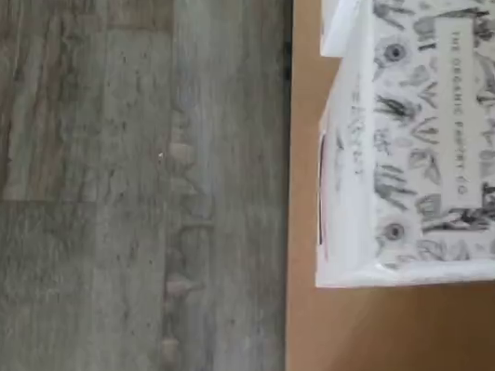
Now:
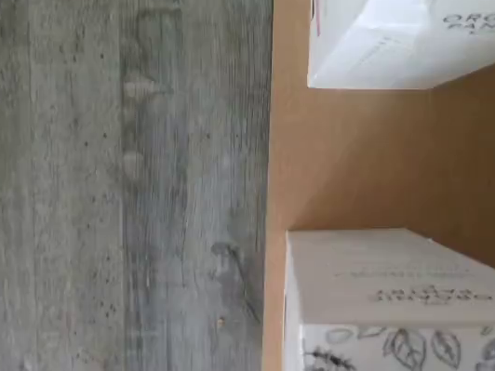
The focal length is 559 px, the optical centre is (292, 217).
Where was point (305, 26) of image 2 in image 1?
[312, 242]
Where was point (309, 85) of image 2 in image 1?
[317, 285]
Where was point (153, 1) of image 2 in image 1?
[193, 219]
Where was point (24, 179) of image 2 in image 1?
[79, 365]
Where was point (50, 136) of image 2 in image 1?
[104, 327]
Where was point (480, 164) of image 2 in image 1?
[454, 345]
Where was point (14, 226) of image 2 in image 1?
out of view
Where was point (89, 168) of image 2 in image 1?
[134, 353]
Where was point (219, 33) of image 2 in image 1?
[242, 242]
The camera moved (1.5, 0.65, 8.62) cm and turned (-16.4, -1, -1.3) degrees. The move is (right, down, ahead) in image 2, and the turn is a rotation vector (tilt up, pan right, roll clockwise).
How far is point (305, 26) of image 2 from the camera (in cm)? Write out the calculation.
Match in image 1: (312, 242)
Lens distortion: small
Corrected for the turn = (312, 242) rotated by (16.4, 1, 1.3) degrees = (324, 80)
Shift in y = 80 - 26 = 54 px
Pixels from centre = 80 - 217 = -137 px
Depth = (focal length * move down - pixels from centre * move ahead) / shift = (559 * 0.65 - (-137) * 8.62) / 54 = (363.35 - (-1180.94)) / 54 = 1544.29 / 54 = 28.6 cm
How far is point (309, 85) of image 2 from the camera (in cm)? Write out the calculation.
Match in image 1: (317, 285)
Lens distortion: small
Corrected for the turn = (317, 285) rotated by (16.4, 1, 1.3) degrees = (327, 124)
Shift in y = 124 - 85 = 39 px
Pixels from centre = 124 - 217 = -93 px
Depth = (focal length * move down - pixels from centre * move ahead) / shift = (559 * 0.65 - (-93) * 8.62) / 39 = (363.35 - (-801.66)) / 39 = 1165.01 / 39 = 29.9 cm
